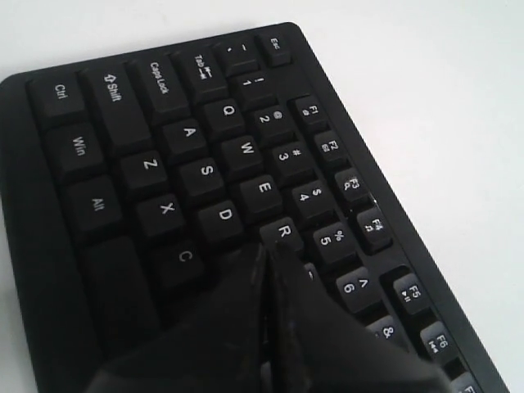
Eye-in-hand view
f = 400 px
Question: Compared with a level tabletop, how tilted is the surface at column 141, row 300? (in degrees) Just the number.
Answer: 5

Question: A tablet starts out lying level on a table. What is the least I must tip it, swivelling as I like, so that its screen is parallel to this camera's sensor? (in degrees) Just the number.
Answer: 26

